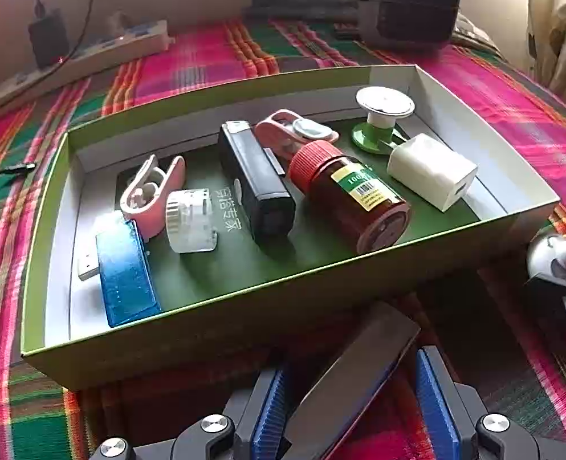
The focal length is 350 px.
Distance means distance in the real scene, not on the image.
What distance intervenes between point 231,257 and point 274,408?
0.260ft

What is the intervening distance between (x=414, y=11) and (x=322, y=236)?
308 mm

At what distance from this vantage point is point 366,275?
4.75 inches

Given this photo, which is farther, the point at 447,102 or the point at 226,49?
the point at 226,49

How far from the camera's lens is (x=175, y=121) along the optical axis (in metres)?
0.206

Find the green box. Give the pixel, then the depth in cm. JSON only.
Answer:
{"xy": [239, 329], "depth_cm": 11.9}

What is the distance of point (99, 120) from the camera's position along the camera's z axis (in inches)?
7.44

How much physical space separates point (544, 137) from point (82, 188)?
14.25 inches

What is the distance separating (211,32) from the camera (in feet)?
1.324

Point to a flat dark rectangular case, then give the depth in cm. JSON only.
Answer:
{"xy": [350, 391], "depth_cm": 10.9}

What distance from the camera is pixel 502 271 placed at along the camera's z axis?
149 mm

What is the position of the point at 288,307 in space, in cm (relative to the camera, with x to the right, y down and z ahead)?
(0.1, 2.6, 11.9)

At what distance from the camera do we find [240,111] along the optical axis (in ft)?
0.707

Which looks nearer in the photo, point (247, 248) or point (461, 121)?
point (247, 248)

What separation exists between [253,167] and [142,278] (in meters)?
0.068

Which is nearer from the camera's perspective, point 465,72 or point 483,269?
point 483,269

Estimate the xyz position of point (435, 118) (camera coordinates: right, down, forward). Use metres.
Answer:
(0.102, -0.080, 0.220)

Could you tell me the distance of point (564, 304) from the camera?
0.326 feet

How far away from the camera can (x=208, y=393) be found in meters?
0.119
